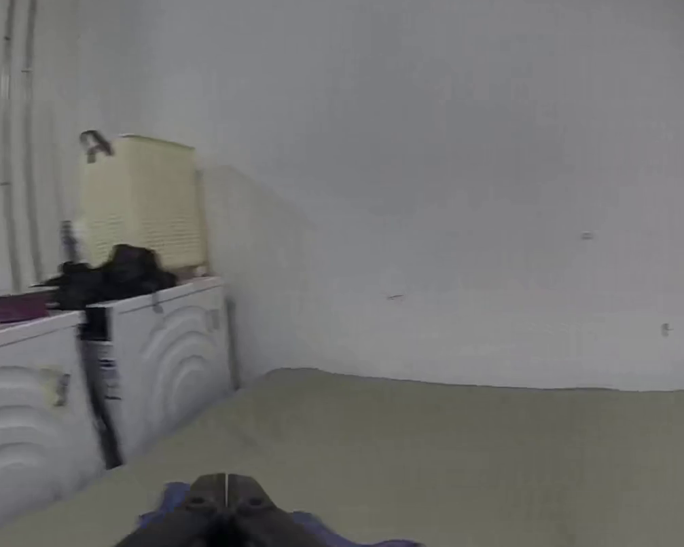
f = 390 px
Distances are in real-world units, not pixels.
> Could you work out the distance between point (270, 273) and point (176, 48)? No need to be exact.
About 106 cm.
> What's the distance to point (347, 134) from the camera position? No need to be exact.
About 127 cm.
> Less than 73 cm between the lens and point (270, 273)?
No.
